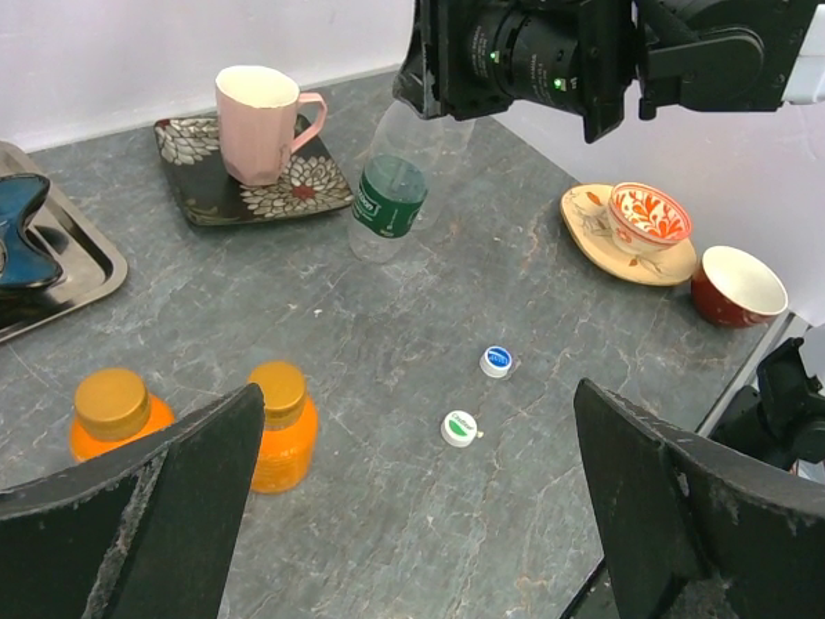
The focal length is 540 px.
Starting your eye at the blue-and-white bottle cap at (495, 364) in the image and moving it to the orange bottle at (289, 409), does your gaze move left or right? left
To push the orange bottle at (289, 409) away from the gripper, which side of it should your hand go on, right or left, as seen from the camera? right
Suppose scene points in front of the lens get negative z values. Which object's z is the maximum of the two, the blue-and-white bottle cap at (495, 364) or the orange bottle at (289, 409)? the orange bottle
